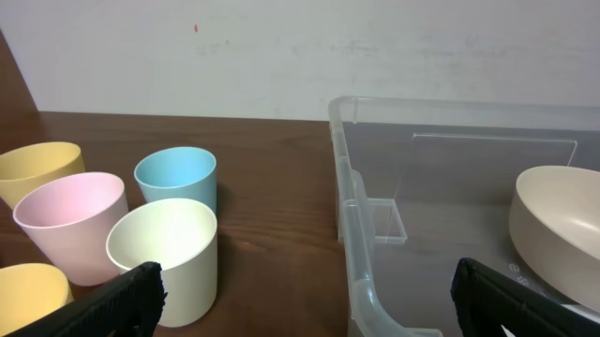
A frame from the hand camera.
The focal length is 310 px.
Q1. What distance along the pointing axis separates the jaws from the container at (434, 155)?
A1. Roughly 0.251 meters.

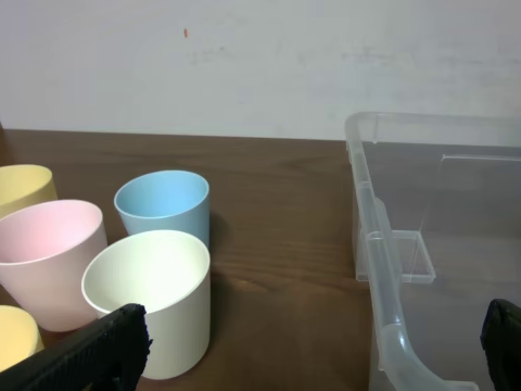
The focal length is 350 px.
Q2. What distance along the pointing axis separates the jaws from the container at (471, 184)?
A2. Roughly 0.252 meters.

